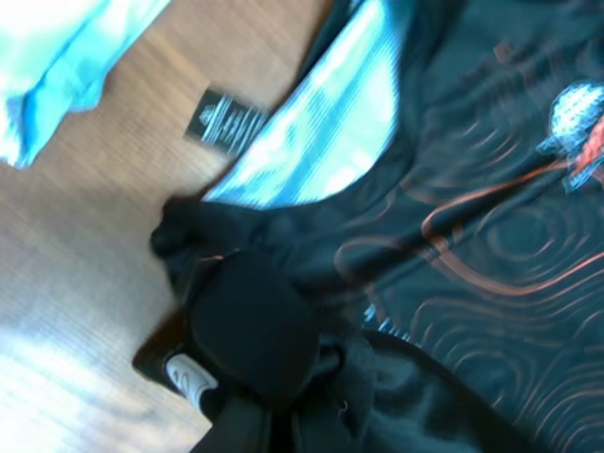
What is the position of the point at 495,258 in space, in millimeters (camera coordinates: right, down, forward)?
(129, 21, 279)

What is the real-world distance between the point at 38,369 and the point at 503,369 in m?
0.296

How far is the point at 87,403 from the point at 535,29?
0.351m

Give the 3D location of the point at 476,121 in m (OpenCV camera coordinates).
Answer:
(0.109, -0.066, 0.262)

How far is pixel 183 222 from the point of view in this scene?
0.705ft

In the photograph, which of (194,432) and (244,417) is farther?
(194,432)

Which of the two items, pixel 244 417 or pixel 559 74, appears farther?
pixel 559 74

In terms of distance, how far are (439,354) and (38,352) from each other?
243 mm

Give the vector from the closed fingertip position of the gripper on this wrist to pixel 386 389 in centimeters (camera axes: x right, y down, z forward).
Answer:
(6.0, 7.1, 17.0)

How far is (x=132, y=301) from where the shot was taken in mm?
218

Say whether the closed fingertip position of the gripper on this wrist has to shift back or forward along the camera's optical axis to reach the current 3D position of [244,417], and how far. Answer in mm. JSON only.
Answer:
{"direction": "back", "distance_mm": 32}

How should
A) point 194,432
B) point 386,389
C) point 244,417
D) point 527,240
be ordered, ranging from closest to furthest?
point 244,417, point 194,432, point 386,389, point 527,240

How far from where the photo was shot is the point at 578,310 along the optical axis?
306 millimetres

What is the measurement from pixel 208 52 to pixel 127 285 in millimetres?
131

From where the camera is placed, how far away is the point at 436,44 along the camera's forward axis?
0.810 feet

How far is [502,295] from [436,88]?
0.479ft

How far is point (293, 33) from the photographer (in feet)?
0.734

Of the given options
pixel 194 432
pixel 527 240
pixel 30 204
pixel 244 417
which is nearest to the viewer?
pixel 244 417

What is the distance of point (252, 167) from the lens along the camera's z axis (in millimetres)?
223

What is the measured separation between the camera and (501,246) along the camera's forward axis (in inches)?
11.00

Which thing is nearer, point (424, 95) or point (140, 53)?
point (140, 53)

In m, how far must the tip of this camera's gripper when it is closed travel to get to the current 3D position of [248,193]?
0.142

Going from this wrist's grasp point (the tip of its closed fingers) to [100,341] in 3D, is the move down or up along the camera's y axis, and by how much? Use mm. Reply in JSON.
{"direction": "down", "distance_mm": 29}

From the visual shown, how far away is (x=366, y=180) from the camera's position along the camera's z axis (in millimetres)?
245

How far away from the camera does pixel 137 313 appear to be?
220 mm

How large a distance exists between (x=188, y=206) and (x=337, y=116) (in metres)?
0.098

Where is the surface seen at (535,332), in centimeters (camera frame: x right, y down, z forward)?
(16.6, 7.6, 29.7)
